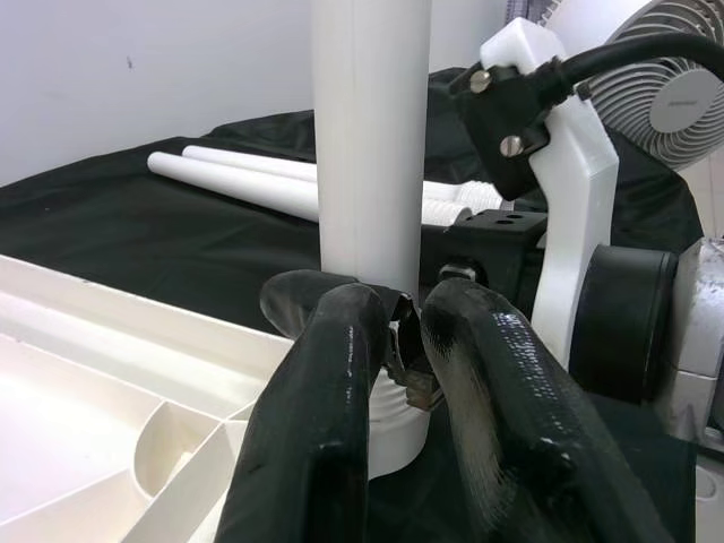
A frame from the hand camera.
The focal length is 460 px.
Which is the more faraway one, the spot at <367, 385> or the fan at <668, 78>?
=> the fan at <668, 78>
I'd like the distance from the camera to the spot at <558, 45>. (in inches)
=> 5.7 inches
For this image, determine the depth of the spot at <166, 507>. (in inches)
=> 5.5 inches
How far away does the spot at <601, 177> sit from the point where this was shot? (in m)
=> 0.131 meters
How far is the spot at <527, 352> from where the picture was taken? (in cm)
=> 6.6 centimeters
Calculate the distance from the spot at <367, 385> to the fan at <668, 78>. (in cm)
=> 45.1 centimeters
